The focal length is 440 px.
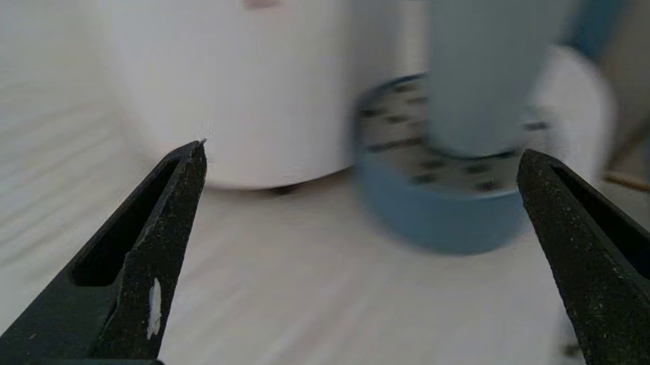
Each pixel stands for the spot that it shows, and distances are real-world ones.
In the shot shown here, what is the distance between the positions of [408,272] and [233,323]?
105mm

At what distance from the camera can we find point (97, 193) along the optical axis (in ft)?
1.052

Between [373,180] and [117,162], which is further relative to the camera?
[117,162]

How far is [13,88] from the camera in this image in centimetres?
44.4

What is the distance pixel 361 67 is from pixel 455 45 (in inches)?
2.10

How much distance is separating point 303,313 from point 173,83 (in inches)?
5.99

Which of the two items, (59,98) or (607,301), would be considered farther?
(59,98)

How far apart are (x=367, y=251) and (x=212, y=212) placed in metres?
0.111

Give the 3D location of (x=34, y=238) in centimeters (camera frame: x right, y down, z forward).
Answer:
(-19.9, 3.8, 29.2)

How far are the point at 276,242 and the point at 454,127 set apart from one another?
0.130 meters

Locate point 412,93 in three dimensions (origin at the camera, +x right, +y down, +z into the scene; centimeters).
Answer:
(6.1, -6.2, 30.1)

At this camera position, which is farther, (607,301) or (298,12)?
(298,12)

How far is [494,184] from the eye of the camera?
0.238m

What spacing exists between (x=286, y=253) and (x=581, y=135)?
0.251m

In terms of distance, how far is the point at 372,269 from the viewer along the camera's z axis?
0.852ft

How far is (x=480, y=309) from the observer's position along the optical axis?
0.237m

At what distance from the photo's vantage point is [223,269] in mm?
265

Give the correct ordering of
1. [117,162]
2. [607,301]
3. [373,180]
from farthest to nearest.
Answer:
[117,162]
[373,180]
[607,301]

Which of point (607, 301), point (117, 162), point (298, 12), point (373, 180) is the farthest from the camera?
point (117, 162)

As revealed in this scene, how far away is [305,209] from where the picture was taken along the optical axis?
0.297 m

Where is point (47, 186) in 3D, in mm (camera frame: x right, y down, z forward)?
(-215, 3, 330)

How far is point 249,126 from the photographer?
0.839 feet

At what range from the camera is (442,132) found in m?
0.256
